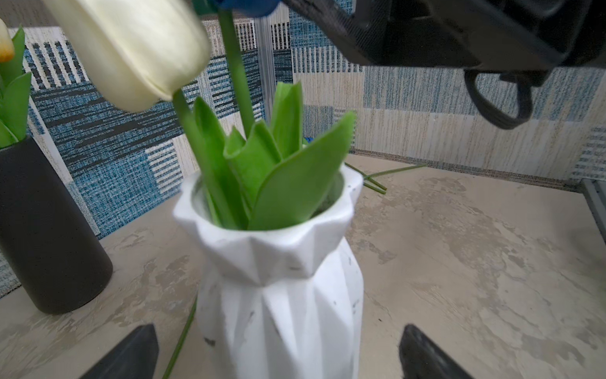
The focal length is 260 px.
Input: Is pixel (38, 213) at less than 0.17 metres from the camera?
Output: Nope.
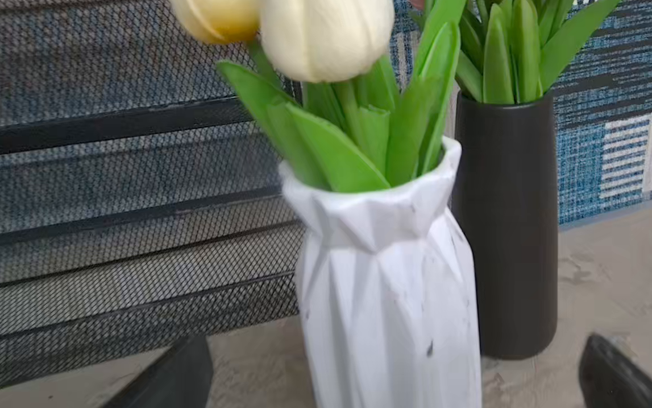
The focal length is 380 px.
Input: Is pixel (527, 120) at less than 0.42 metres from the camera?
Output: Yep.
